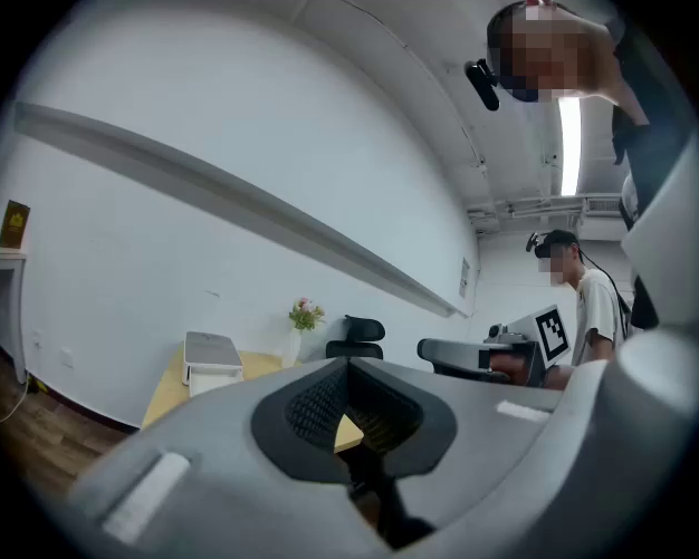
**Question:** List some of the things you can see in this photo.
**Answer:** Gripper, people, flowers, table, chair, ceiling light

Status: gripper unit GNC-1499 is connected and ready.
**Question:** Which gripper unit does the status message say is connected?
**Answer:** GNC-1499

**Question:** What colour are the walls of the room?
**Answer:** The walls are white.

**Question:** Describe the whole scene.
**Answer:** A wide fisheye view shows a room with a large gripper in the foreground. Two people wearing head-mounted gear are on the right, one of them near a device with a black-and-white marker. Behind the gripper are a table, a vase of flowers and a black chair.

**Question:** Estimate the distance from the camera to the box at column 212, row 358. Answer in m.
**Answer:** 0.47 meters

